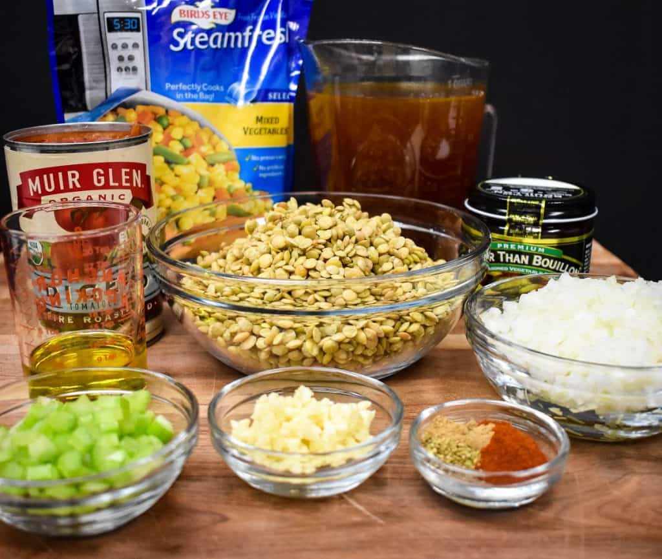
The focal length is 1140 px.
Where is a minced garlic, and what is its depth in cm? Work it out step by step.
Location: (304, 430)
Endpoints: (232, 431), (368, 428)
Apparent span = √((368 − 232)² + (431 − 428)²) = 136 px
Real span ≈ 5.7 cm
Distance from the camera = focal length × real span / apparent span = 1140 × 5.7 / 136 = 47.8 cm
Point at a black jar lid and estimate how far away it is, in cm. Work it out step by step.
Location: (531, 200)
Endpoints: (468, 197), (594, 203)
Apparent span = √((594 − 468)² + (203 − 197)²) = 126 px
Real span ≈ 6.8 cm
Distance from the camera = focal length × real span / apparent span = 1140 × 6.8 / 126 = 61.5 cm
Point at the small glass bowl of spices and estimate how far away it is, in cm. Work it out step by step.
Location: (489, 452)
Endpoints: (409, 443), (565, 460)
Apparent span = √((565 − 409)² + (460 − 443)²) = 157 px
Real span ≈ 6.5 cm
Distance from the camera = focal length × real span / apparent span = 1140 × 6.5 / 157 = 47.2 cm
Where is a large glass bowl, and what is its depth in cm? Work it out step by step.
Location: (320, 325)
Endpoints: (166, 295), (478, 282)
Apparent span = √((478 − 166)² + (295 − 282)²) = 312 px
Real span ≈ 14.9 cm
Distance from the camera = focal length × real span / apparent span = 1140 × 14.9 / 312 = 54.4 cm
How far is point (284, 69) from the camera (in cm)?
70.4
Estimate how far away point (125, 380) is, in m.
0.51
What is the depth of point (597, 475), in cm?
49.0
